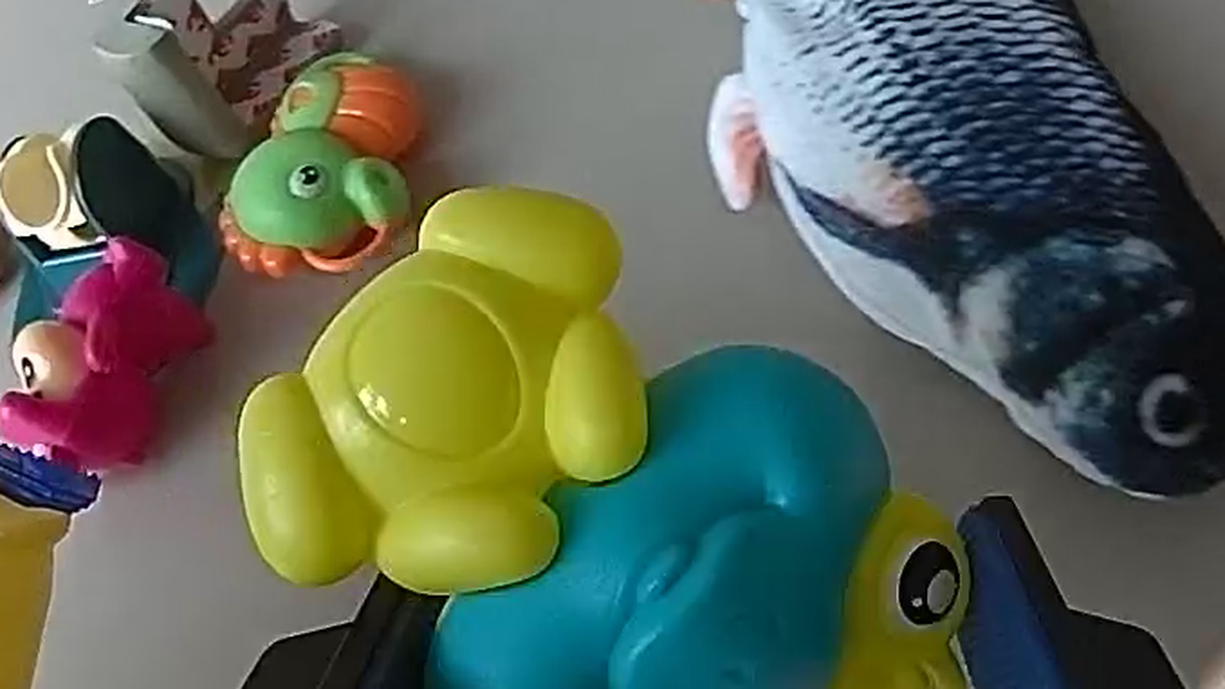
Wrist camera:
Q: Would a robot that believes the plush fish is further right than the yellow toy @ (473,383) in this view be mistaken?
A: no
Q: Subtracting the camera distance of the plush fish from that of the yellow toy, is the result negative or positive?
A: negative
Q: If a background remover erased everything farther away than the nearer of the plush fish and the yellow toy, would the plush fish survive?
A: no
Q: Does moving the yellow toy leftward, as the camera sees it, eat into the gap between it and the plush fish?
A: no
